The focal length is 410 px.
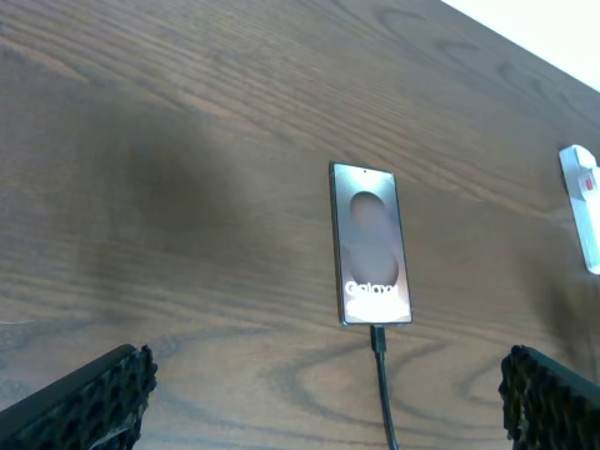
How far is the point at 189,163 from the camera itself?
1.142 ft

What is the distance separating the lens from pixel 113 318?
0.943 feet

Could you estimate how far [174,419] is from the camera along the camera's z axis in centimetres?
28.3

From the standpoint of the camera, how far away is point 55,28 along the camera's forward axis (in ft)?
1.109

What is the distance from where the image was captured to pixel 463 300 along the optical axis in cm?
43.3

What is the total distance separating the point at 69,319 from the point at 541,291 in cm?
51.2

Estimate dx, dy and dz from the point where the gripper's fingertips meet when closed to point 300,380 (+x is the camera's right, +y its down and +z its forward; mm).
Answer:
(-5, 92, 233)

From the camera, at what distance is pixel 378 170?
44.0 centimetres

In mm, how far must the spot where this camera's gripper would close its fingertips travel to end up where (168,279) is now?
240

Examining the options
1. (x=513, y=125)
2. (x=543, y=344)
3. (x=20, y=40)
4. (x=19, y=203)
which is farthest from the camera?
(x=513, y=125)

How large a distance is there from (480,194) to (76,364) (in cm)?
46.3

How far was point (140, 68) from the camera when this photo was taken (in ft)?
1.176

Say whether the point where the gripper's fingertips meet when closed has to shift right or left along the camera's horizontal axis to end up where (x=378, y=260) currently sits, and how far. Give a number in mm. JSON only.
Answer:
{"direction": "right", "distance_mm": 71}

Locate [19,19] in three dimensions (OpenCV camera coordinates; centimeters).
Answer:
(-21.7, -15.9, 32.8)

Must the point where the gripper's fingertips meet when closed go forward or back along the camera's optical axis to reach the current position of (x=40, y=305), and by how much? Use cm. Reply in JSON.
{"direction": "forward", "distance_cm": 17.7}

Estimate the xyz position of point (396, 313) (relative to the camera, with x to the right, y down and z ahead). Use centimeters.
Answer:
(9.3, 8.4, 38.2)

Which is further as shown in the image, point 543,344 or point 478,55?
point 478,55

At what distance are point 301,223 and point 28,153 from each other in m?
0.215

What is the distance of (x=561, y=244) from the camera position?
0.551 metres

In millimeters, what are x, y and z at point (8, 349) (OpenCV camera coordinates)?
(-178, 76, 258)

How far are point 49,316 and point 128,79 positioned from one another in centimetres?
19.8

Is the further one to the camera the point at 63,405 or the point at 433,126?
the point at 433,126

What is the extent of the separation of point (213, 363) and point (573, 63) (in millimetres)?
818

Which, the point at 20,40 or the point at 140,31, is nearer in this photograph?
the point at 20,40

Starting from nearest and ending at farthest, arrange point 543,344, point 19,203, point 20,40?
point 19,203, point 20,40, point 543,344

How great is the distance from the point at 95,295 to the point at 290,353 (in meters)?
0.151

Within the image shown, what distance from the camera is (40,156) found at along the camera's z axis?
30.2 centimetres
